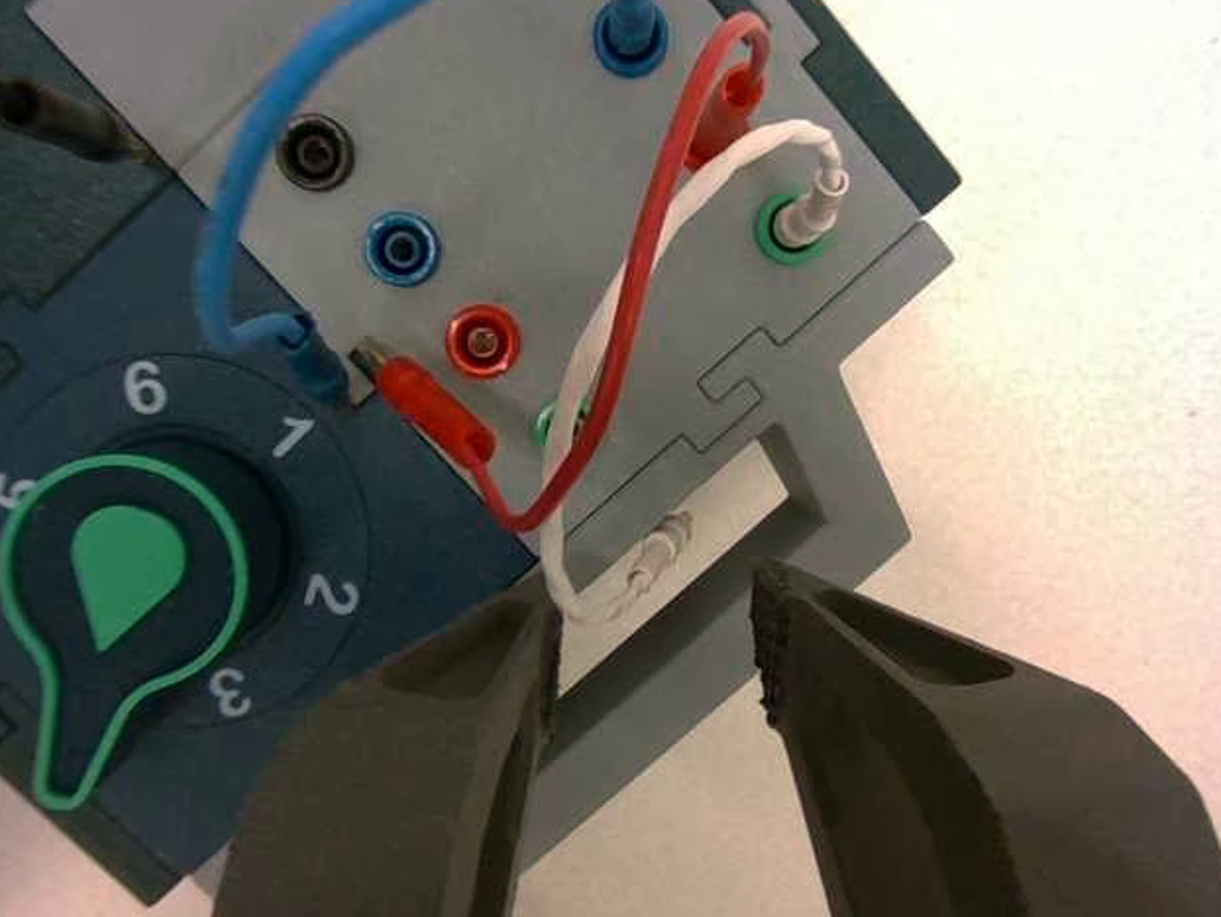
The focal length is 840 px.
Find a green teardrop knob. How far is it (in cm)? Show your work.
Location: (122, 603)
Endpoints: (14, 509), (191, 679)
Apparent size = √((191 - 14)² + (679 - 509)²) = 245 px
Real size ≈ 4.1 cm
Distance = focal length × real size / apparent size = 840 × 4.1 / 245 = 14.1 cm
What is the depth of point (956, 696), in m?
0.09
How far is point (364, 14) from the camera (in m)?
0.06
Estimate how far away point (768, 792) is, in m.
0.27
